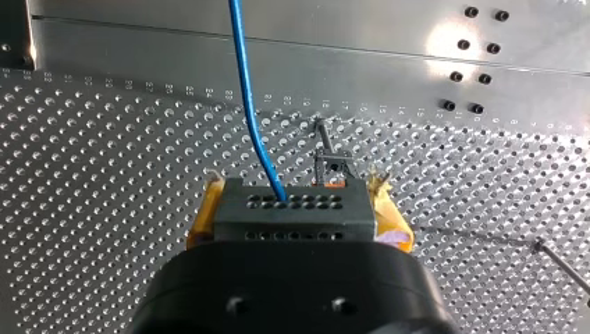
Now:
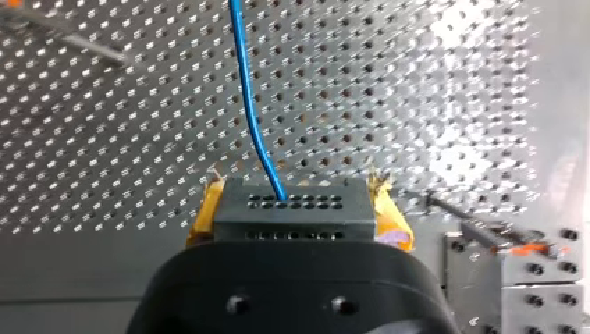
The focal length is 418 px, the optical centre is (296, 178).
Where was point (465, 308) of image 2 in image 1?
out of view
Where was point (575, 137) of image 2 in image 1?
out of view
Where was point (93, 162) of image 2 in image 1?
out of view
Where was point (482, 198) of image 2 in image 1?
out of view
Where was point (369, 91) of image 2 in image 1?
out of view
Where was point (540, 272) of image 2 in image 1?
out of view
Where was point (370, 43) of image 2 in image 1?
out of view
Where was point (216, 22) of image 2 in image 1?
out of view
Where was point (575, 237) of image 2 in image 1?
out of view
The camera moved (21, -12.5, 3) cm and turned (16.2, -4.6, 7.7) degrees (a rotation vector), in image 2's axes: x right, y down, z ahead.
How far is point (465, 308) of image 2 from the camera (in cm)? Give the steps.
Match in image 1: out of view, so can't triangulate
Estimated depth: about 40.1 cm
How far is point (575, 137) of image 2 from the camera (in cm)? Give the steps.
Match in image 1: out of view, so can't triangulate
Estimated depth: about 38.4 cm
